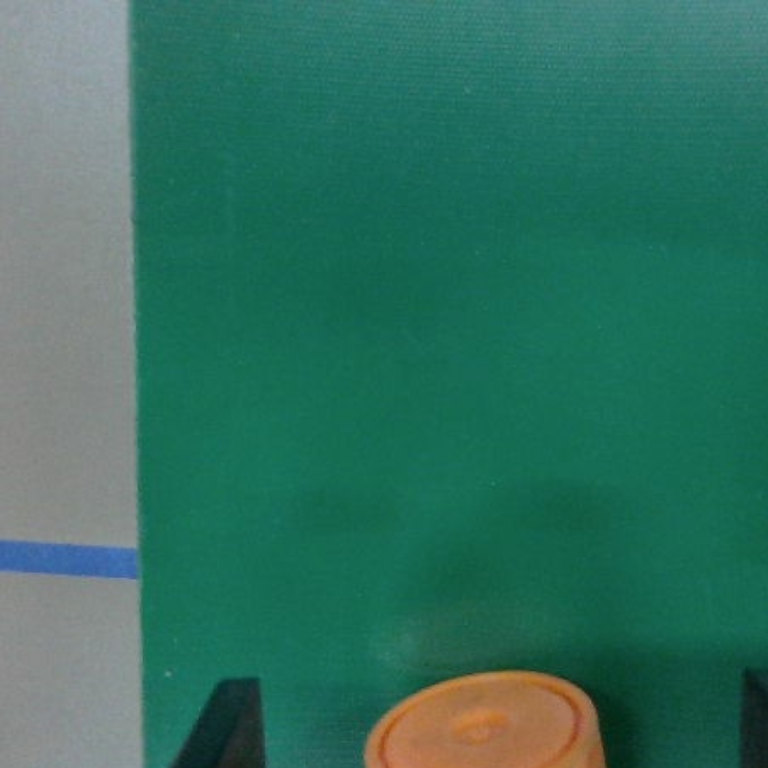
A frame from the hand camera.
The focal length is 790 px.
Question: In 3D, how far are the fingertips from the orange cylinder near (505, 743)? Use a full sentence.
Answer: The separation between the fingertips and the orange cylinder near (505, 743) measures 10 mm.

